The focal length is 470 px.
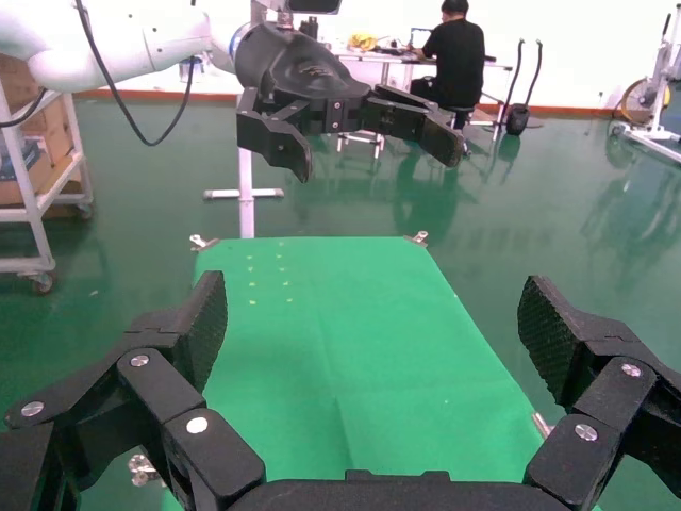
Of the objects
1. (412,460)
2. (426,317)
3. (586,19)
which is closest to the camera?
(412,460)

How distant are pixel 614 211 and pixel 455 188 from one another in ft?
3.316

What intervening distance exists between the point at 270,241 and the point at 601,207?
8.478 feet

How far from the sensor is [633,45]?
4.218 meters

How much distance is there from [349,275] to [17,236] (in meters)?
1.669

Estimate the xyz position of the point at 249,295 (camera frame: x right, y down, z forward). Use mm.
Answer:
(-200, 88, 1021)

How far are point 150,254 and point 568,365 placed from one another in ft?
7.196

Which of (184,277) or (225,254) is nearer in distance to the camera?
(225,254)

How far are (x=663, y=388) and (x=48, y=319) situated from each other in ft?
6.534

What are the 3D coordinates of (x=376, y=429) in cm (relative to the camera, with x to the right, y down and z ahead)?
(5.6, 27.6, 73.1)

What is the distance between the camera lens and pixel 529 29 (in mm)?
4095

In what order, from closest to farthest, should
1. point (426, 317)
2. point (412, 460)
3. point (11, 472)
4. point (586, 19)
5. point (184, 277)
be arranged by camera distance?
point (11, 472), point (412, 460), point (426, 317), point (184, 277), point (586, 19)

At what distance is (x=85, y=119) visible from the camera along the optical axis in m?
3.788

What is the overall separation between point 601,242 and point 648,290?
0.457 m

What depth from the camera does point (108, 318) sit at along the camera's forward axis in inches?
68.14

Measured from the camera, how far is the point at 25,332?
164.9 cm

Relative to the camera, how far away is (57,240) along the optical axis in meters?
2.186

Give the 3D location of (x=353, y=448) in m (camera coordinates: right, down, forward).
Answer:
(0.020, 0.294, 0.701)

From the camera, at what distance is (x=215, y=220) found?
94.63 inches

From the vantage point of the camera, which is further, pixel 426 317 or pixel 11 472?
pixel 426 317

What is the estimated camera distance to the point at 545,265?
2.372m

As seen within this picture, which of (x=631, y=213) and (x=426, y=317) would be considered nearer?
(x=426, y=317)

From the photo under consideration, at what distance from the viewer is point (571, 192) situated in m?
3.171
